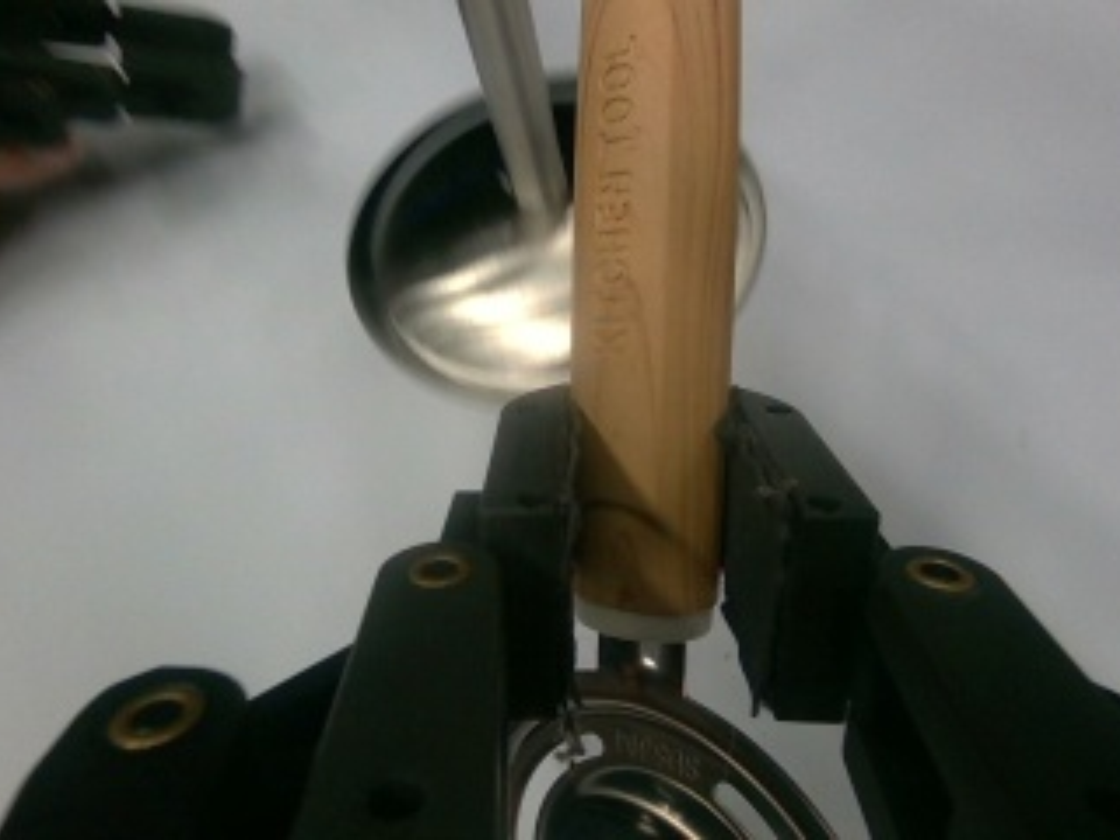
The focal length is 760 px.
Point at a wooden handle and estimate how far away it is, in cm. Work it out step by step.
Position in the image: (659, 43)
Edges: (576, 318), (730, 321)
Size in the image = sqrt((730 - 576)^2 + (321 - 318)^2) = 154 px
Actual size: about 2.0 cm
Depth = focal length * actual size / size in the image = 760 * 2.0 / 154 = 9.9 cm
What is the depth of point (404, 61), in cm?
32.3
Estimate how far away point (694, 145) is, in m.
0.09
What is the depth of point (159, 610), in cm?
22.7
